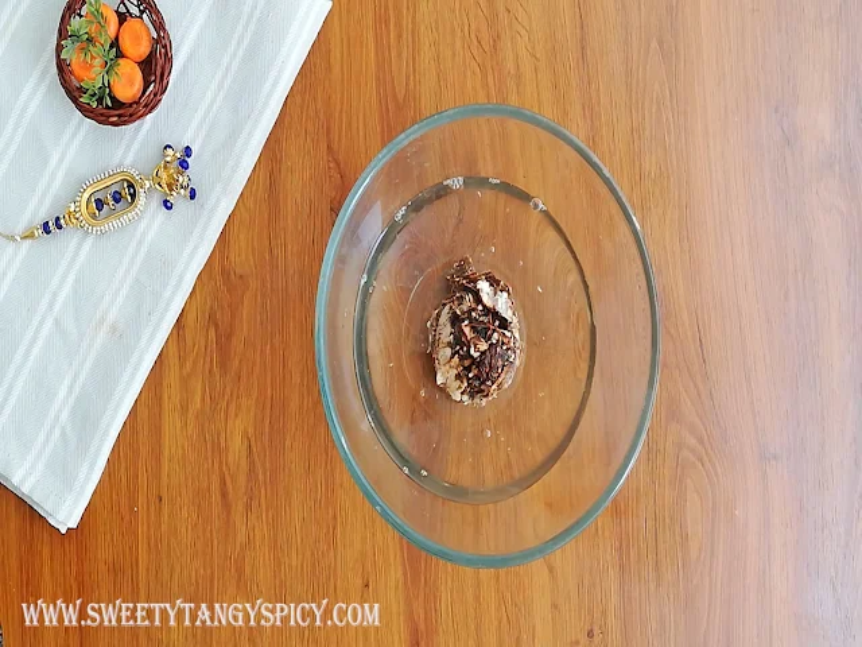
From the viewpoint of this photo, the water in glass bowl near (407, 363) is 61.2 cm away.
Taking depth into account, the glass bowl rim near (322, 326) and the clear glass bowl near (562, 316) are 11.9 cm apart.
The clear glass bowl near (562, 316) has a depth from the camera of 61.4 cm.
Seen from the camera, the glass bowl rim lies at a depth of 58.8 cm.
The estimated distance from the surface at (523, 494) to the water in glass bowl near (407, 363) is 8.5 cm.
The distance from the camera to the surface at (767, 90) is 63.5 cm.
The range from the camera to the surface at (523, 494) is 60.1 cm.
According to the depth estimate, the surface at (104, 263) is 63.0 cm from the camera.
